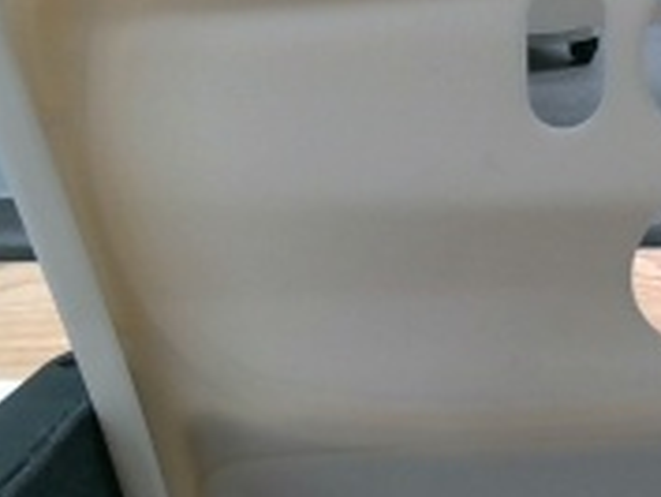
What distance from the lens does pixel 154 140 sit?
7.0cm

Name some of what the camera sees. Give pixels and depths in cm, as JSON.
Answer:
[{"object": "cream phone case", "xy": [513, 341], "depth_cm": 7.1}]

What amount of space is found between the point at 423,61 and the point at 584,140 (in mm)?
14

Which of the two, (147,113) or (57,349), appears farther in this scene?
(57,349)

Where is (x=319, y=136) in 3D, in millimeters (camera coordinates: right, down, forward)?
(-1, -9, 68)

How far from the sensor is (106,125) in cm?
7.0

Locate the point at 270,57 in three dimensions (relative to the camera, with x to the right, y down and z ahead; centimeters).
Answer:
(-0.4, -1.5, 6.6)

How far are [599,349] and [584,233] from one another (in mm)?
11

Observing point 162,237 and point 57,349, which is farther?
point 57,349

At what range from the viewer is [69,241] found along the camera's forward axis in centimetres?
7.0

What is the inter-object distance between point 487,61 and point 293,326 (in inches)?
1.13

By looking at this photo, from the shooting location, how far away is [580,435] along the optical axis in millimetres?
73

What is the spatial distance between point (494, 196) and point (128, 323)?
35 millimetres

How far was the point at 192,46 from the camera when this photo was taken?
0.07 m

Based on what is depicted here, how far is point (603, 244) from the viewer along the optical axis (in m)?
0.07

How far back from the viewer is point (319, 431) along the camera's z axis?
0.255 ft

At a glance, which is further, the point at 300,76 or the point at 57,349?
the point at 57,349

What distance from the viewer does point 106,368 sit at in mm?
75
